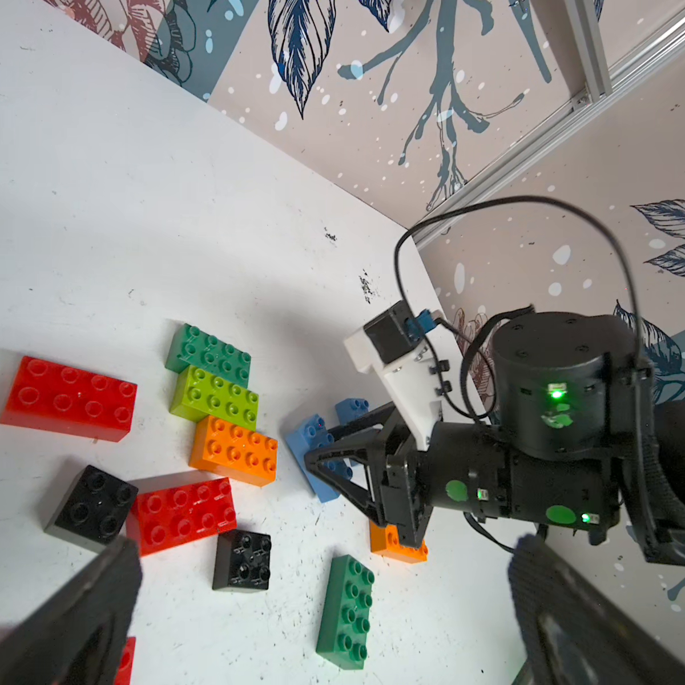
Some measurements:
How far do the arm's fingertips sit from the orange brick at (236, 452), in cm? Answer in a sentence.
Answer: From the fingertips, the distance to the orange brick at (236, 452) comes to 19.9 cm.
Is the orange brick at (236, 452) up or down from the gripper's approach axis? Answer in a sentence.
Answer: In gripper coordinates, pointing straight at the orange brick at (236, 452) requires the gripper to move down.
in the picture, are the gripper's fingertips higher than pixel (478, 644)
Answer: Yes.
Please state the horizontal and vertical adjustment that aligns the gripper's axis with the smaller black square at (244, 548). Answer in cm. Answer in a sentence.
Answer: The alignment correction needed for the smaller black square at (244, 548) in the gripper frame is 5.2 cm to the left and 14.1 cm down.
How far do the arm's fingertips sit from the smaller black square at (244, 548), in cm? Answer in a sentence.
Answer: From the fingertips, the distance to the smaller black square at (244, 548) comes to 18.2 cm.
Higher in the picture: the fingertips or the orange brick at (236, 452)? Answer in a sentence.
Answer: In the picture, the orange brick at (236, 452) appears higher than the fingertips.
